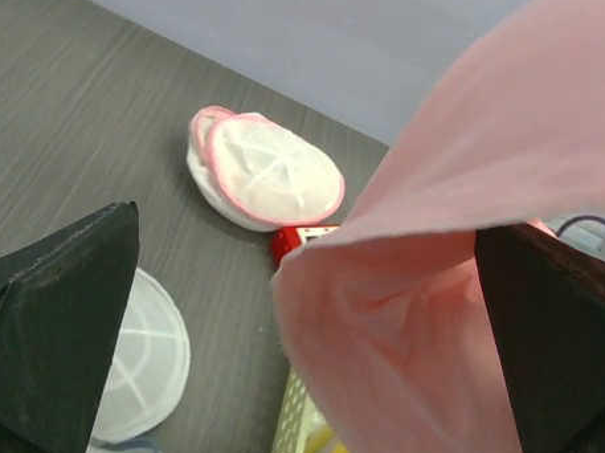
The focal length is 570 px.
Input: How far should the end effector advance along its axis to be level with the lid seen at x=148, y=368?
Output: 7 centimetres
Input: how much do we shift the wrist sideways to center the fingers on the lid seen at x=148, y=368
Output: left 12 centimetres
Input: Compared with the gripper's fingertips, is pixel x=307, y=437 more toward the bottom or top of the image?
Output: bottom
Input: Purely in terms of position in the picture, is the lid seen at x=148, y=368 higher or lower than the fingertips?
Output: lower
